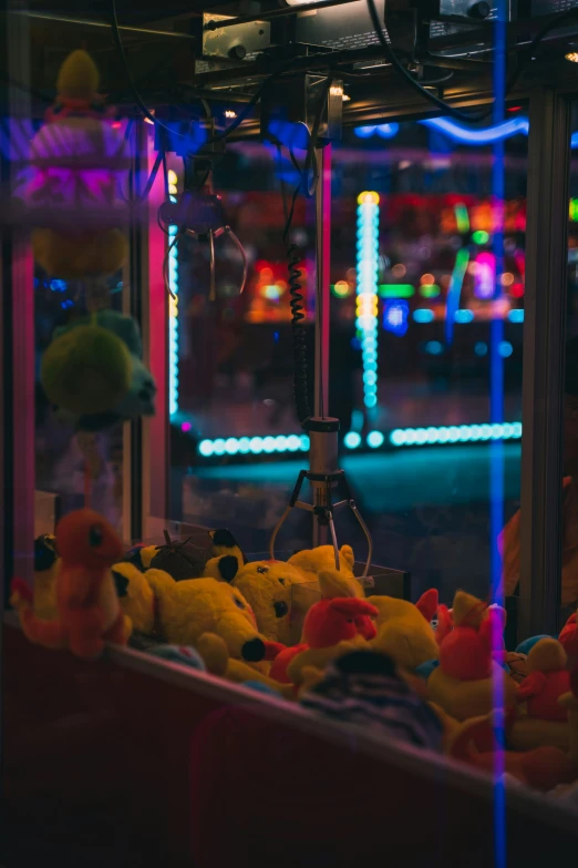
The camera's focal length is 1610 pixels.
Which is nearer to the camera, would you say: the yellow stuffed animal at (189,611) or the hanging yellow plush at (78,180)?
Between the yellow stuffed animal at (189,611) and the hanging yellow plush at (78,180), the one closer to the camera is the hanging yellow plush.
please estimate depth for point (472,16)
The distance from the camera to point (472,16) is 265 cm.
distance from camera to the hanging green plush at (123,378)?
Looking through the camera, the hanging green plush at (123,378) is about 208 cm away.
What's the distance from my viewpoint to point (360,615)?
Point (360,615) has a depth from the camera of 242 cm.
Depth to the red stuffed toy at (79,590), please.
From the lens, the red stuffed toy at (79,590) is about 214 cm away.
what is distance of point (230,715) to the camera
The range from the camera to point (230,715) is 212 cm.
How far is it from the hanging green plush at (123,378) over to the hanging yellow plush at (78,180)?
The hanging yellow plush at (78,180) lies at a distance from the hanging green plush at (123,378) of about 28 cm.
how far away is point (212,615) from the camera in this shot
Point (212,615) sits 260 cm from the camera.
